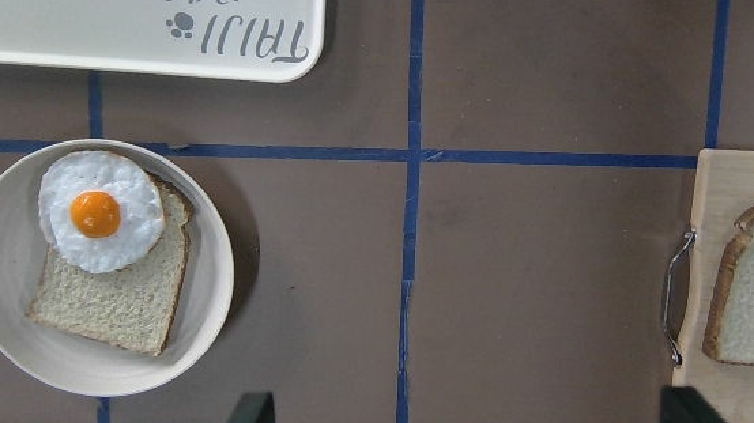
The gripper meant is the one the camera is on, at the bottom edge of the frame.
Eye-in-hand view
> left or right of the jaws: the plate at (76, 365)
left
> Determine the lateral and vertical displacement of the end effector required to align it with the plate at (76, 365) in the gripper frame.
left by 27.8 cm / down by 12.7 cm
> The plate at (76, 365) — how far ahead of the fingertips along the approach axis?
approximately 31.9 cm
